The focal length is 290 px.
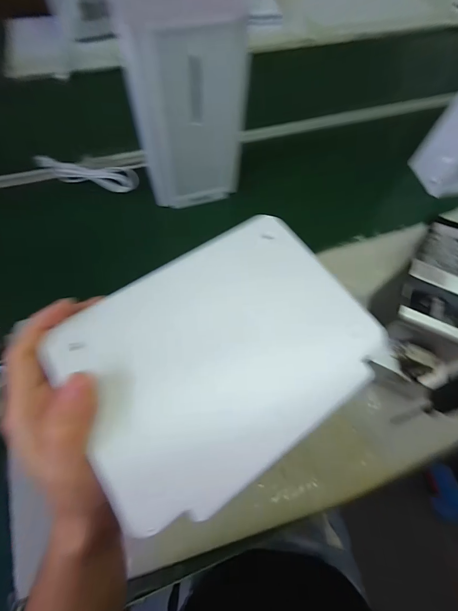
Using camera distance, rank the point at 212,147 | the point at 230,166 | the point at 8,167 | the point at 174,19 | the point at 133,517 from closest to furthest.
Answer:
the point at 133,517
the point at 174,19
the point at 212,147
the point at 230,166
the point at 8,167

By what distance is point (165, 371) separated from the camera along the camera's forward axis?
18.9 centimetres

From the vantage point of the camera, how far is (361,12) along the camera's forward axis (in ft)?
3.824

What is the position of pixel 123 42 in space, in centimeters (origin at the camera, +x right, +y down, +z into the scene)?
(-16.8, -41.9, 47.0)

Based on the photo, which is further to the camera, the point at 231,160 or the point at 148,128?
the point at 231,160

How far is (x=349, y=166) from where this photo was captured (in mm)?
724

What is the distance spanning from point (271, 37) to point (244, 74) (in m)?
0.824

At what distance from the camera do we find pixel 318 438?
50.3 centimetres

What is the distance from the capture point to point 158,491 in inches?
6.23

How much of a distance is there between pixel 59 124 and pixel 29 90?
0.329 feet

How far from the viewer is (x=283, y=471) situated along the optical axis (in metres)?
0.470

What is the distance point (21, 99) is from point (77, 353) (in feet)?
3.458

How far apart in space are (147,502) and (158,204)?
0.670 metres

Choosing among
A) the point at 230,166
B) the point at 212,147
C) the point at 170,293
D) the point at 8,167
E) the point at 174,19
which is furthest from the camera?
the point at 8,167

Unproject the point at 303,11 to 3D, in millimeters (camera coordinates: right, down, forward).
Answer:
(264, -1042, 1043)

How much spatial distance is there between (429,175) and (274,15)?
833 millimetres

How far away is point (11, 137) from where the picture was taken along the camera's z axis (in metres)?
0.865

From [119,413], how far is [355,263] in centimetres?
68.7

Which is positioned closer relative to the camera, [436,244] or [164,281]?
[164,281]

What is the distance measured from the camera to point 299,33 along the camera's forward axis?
1076mm

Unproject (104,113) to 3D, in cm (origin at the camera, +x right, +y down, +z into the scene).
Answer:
(-40.6, -62.4, 95.9)

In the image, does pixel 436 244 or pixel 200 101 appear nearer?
pixel 200 101

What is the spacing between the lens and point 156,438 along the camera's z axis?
171 mm
